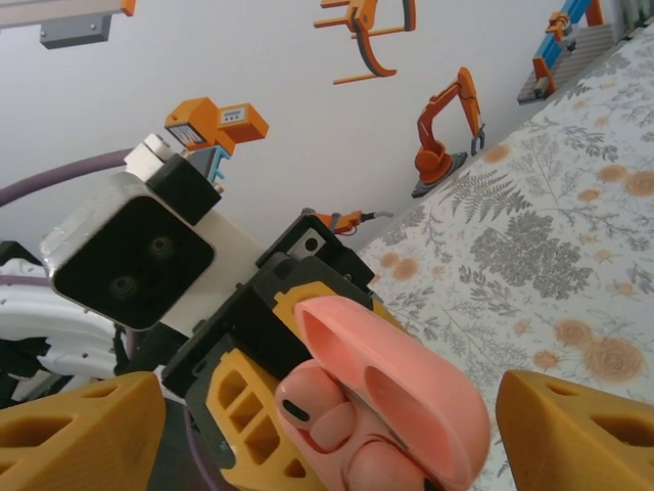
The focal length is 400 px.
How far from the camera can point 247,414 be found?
0.13 m

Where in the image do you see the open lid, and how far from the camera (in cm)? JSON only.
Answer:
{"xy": [398, 369], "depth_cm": 7.9}

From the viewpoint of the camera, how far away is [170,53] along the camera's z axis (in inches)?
21.36

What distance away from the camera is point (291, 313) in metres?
0.14

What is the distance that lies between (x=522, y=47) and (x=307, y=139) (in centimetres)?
39.2

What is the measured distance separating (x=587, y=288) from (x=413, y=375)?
433 mm

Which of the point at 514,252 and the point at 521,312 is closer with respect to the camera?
the point at 521,312

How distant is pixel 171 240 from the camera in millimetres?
137

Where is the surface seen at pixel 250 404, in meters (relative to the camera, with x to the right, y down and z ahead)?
(-0.024, 0.051, 0.127)

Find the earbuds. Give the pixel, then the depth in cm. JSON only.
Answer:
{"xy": [317, 404], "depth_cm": 9.7}

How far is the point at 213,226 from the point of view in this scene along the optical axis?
6.34 inches

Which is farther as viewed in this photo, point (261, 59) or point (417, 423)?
point (261, 59)

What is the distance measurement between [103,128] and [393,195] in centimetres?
48.3

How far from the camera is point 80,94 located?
54.1 cm

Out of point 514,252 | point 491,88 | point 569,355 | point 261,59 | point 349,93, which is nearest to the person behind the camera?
point 569,355

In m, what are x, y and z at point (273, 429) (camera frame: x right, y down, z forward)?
(-0.016, 0.055, 0.120)

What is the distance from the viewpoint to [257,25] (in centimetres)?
55.2

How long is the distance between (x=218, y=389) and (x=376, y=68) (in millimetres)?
596

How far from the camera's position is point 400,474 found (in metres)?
0.08
